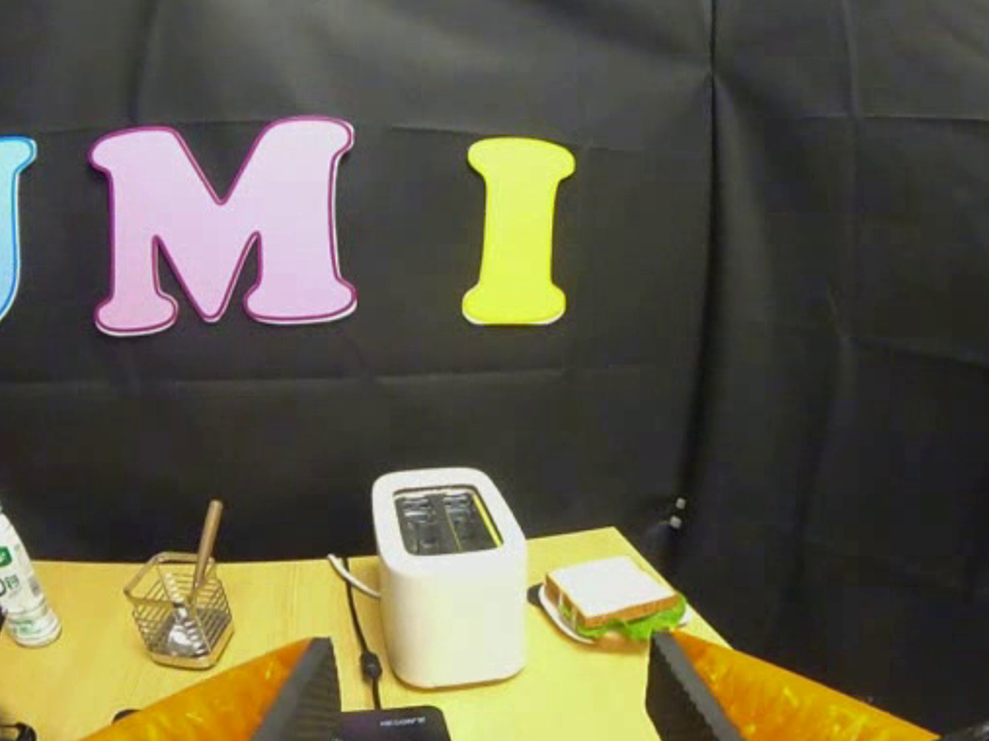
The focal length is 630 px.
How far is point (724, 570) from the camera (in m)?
1.04
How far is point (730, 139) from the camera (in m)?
1.03
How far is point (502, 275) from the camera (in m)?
0.95
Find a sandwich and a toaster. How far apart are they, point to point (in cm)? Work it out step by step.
Sandwich: pixel (611, 595), depth ≈ 58.9 cm
Toaster: pixel (449, 578), depth ≈ 48.0 cm
Offset in the image plane ≈ 17.0 cm
Depth offset = 58.9 − 48.0 = 10.9 cm
Distance = √(offset in the image plane² + depth offset²) = √(17.0² + 10.9²) = 20.2 cm
